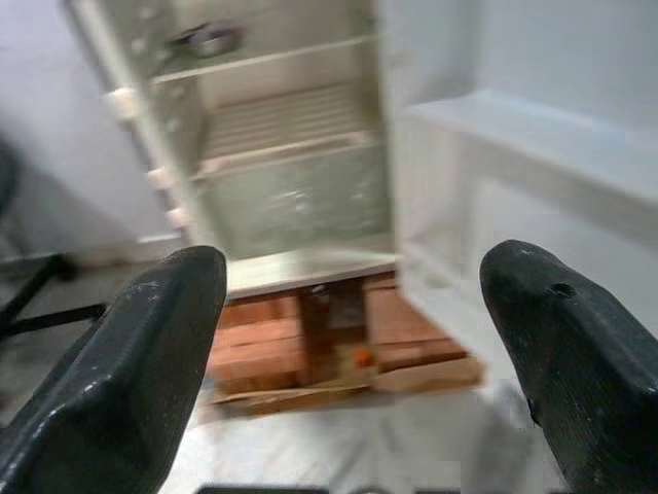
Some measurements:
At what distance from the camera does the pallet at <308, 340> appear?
0.93 m.

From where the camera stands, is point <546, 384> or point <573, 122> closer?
Point <546, 384>.

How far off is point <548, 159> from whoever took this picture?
0.37 m.

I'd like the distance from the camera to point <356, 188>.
0.81 m.

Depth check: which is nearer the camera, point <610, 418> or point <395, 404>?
Point <610, 418>.

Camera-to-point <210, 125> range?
0.84 m.

